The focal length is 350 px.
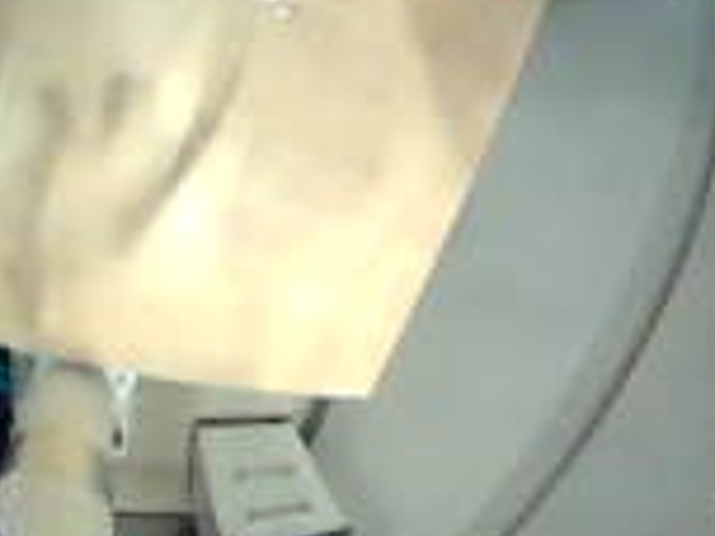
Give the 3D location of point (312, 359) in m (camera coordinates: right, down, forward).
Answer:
(-0.050, 0.103, 0.386)

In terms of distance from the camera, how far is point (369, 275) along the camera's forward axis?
0.381 m

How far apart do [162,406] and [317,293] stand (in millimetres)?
1029

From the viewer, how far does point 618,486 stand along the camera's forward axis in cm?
49.3

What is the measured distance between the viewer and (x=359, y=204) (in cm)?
34.4

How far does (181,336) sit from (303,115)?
22.8cm

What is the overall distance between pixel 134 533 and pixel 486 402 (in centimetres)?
155.8

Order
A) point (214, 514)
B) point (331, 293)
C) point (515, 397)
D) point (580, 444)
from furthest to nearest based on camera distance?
point (214, 514), point (515, 397), point (580, 444), point (331, 293)

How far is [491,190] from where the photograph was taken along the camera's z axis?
887mm

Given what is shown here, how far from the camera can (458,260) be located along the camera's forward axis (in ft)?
3.064

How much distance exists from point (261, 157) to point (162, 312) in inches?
6.38

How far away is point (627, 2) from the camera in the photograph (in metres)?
0.608

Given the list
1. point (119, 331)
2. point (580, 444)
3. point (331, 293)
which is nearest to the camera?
point (119, 331)

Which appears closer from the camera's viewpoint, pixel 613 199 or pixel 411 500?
pixel 613 199

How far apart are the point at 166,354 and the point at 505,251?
76.1 centimetres

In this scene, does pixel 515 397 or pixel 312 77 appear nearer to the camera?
pixel 312 77

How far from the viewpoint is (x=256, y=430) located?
116.1cm

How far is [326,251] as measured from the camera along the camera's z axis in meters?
0.346

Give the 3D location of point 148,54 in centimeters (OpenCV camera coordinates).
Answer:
(-15.7, -16.0, 21.5)

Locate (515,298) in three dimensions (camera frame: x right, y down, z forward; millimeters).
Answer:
(369, 71, 780)

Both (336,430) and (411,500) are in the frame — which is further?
(336,430)

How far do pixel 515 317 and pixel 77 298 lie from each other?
2.620ft

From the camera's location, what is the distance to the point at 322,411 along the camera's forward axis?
128.2 centimetres
